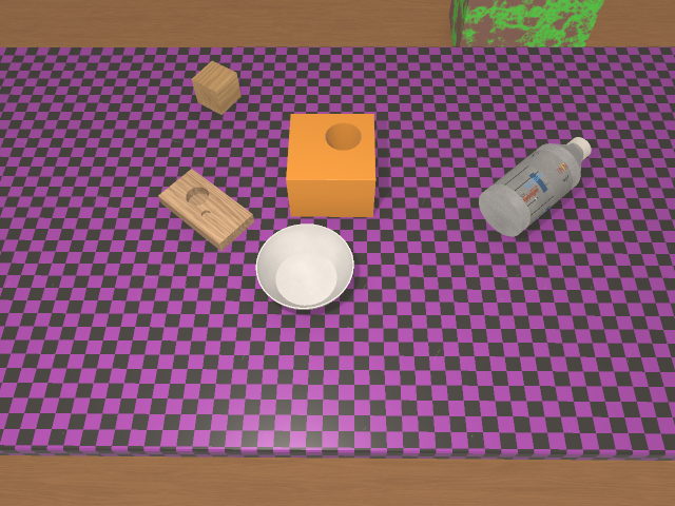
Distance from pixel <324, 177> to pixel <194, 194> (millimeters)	193 millimetres
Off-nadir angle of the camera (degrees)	31 deg
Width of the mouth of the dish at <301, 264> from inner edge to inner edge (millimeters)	112 millimetres
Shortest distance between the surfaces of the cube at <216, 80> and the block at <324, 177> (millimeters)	131 millimetres
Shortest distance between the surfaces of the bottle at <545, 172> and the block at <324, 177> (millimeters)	133 millimetres
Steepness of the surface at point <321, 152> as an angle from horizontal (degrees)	0 deg
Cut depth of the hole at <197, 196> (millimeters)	14 millimetres
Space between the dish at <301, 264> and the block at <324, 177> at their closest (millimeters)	36 millimetres
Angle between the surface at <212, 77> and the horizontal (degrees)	0 deg
